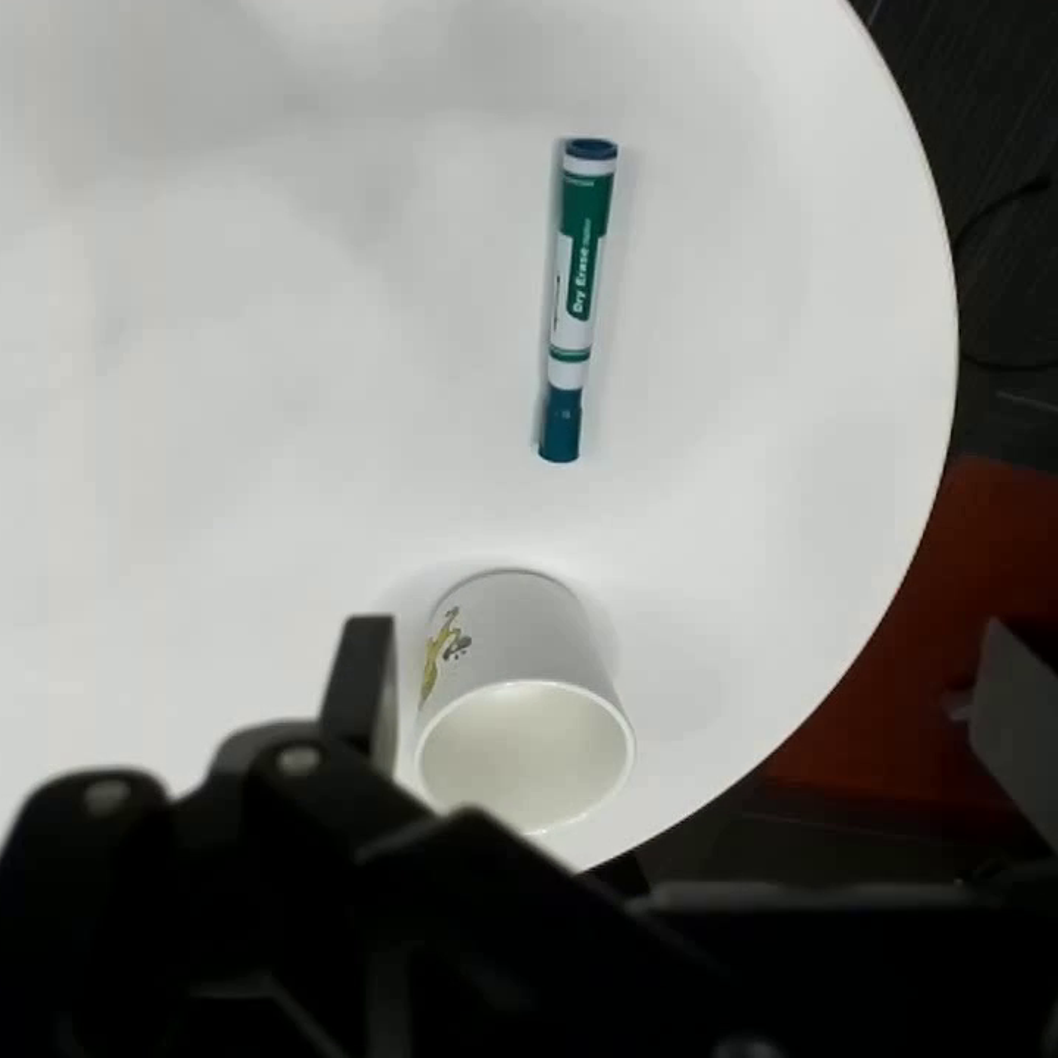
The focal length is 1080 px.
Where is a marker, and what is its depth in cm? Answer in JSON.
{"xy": [585, 193], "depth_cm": 38.4}
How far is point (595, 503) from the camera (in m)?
0.49
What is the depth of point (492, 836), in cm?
9.5
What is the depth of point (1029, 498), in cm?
153.9
